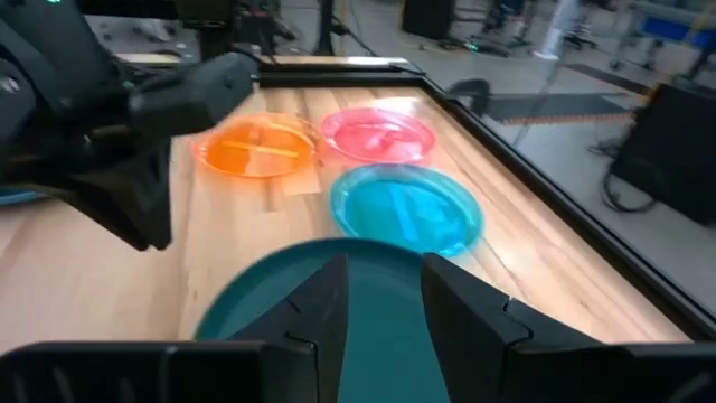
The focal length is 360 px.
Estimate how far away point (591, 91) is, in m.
3.411
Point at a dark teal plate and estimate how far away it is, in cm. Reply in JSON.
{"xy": [392, 369], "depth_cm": 24.3}
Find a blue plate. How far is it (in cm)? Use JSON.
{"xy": [401, 206], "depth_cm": 39.2}
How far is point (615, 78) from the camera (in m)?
3.606
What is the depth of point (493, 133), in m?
0.525
